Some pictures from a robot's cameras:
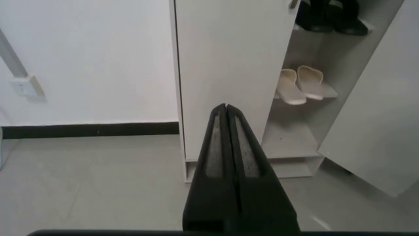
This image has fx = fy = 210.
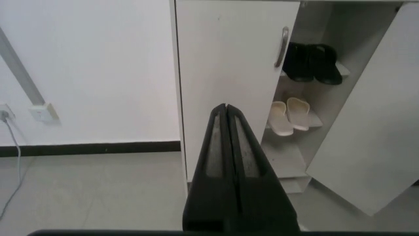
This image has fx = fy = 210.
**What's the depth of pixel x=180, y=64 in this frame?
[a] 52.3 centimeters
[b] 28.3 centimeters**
[a]

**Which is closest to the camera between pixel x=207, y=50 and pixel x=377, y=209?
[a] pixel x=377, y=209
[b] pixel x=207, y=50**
[b]

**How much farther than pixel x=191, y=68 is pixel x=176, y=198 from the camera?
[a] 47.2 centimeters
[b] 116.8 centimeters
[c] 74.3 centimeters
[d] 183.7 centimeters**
[a]

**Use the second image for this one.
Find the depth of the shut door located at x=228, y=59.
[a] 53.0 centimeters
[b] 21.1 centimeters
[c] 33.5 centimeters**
[a]

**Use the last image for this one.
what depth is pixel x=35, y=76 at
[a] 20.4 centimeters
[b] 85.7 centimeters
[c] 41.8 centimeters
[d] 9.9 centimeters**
[b]

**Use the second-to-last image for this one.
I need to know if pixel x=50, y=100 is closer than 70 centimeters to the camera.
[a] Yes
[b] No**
[b]

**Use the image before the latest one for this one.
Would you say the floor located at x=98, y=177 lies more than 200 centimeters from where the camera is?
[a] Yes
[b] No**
[b]

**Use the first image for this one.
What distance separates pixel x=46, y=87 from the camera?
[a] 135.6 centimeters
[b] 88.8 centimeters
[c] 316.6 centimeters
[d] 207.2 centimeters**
[b]

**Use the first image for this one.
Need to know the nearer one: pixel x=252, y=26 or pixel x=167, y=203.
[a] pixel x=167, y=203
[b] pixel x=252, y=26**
[b]

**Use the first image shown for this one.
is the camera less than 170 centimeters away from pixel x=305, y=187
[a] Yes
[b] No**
[a]

